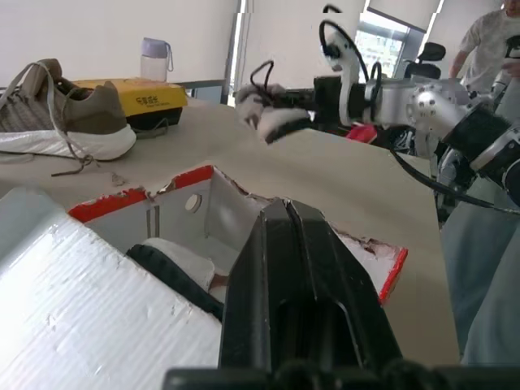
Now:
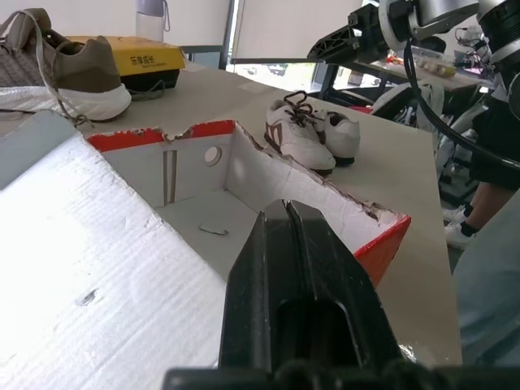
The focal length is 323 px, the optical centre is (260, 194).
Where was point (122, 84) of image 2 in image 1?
[127, 125]
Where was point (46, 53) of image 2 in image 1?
[57, 99]
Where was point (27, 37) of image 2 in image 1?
[40, 86]
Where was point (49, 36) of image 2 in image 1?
[59, 83]
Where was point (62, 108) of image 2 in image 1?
[70, 149]
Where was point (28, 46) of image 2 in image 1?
[41, 94]
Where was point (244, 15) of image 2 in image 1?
[244, 51]
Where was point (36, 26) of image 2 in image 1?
[48, 75]
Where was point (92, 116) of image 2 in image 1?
[98, 156]
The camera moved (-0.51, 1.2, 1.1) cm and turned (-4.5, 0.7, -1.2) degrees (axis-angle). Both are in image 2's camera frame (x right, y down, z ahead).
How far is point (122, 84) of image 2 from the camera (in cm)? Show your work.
Match in image 1: (127, 125)
Lens distortion: small
Corrected for the turn = (127, 125) rotated by (4.5, -0.7, 1.2) degrees = (121, 95)
Parallax in y = 95 − 84 = 11 px
Pixels from centre = 95 − 194 = -99 px
Depth = (focal length × move down − pixels from centre × move ahead) / parallax = (323 × 1.2 − (-99) × 1.1) / 11 = (387.6 − (-108.9)) / 11 = 496.5 / 11 = 45.1 cm
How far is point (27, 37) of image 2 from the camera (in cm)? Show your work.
Match in image 1: (40, 86)
Lens distortion: small
Corrected for the turn = (40, 86) rotated by (4.5, -0.7, 1.2) degrees = (30, 51)
Parallax in y = 51 − 37 = 14 px
Pixels from centre = 51 − 194 = -143 px
Depth = (focal length × move down − pixels from centre × move ahead) / parallax = (323 × 1.2 − (-143) × 1.1) / 14 = (387.6 − (-157.3)) / 14 = 544.9 / 14 = 38.9 cm
